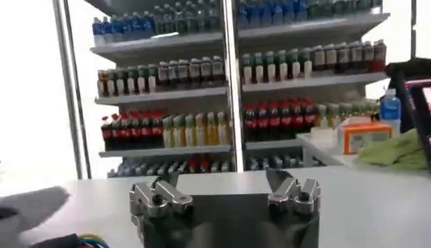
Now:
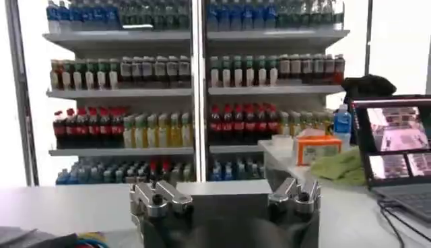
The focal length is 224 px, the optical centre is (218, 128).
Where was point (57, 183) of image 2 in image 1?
hidden
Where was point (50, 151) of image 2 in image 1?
[99, 154]
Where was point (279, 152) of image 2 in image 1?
[321, 143]
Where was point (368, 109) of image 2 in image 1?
[424, 89]
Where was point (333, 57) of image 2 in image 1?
[372, 44]
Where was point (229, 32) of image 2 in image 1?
[260, 28]
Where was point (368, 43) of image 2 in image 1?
[413, 28]
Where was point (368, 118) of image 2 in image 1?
[425, 97]
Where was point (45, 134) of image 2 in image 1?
[95, 138]
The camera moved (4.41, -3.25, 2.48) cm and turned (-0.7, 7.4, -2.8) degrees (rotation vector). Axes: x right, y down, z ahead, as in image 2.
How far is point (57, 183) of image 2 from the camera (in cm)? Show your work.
Match in image 1: hidden, so can't triangulate
Depth by eye: about 139.0 cm
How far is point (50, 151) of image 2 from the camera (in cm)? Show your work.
Match in image 1: (99, 154)
Lens distortion: small
Without the rotation = (99, 154) rotated by (0.7, -7.4, 2.8) degrees = (58, 146)
Parallax in x = 58 - 50 = 8 px, too small to triangulate
Depth by eye: about 136.9 cm
